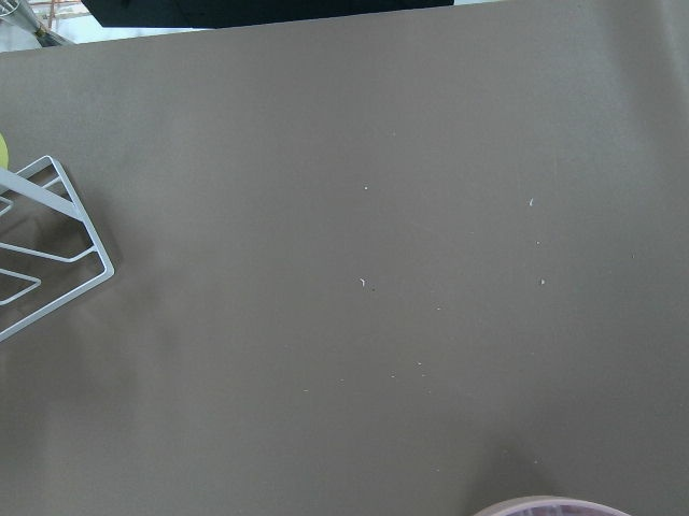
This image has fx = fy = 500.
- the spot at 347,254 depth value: 44.6 cm.
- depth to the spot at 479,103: 46.4 cm.
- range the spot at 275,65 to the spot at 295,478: 37.6 cm.
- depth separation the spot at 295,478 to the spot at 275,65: 6.7 cm.
